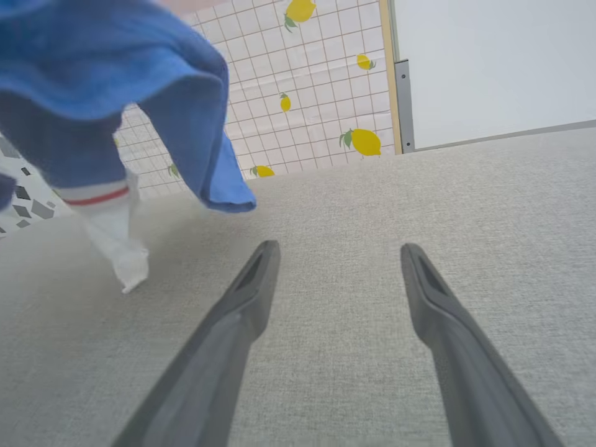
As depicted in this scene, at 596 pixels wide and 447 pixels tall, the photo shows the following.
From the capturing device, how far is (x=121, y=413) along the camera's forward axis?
196 millimetres

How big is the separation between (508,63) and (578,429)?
1076 mm

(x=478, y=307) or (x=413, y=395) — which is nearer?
(x=413, y=395)

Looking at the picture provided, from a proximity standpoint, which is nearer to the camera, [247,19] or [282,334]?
[282,334]

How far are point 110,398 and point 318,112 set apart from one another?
0.817 metres

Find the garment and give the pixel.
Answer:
(56, 74)

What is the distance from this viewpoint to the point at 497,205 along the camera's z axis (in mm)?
253

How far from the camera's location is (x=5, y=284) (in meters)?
0.380

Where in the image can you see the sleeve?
(118, 248)

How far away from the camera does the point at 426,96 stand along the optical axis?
3.146 ft

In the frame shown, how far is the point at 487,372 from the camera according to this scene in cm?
5.8

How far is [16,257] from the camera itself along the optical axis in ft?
1.481

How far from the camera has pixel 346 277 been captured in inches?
9.03

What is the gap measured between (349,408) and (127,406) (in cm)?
14.0

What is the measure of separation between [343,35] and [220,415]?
2.842 feet

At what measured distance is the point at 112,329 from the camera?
0.847 feet

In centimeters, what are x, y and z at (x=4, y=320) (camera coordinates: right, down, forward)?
(-28.8, 9.5, 31.6)

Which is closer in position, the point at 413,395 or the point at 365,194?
the point at 413,395

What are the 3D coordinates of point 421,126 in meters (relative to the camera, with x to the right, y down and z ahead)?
(0.428, -0.335, 1.016)
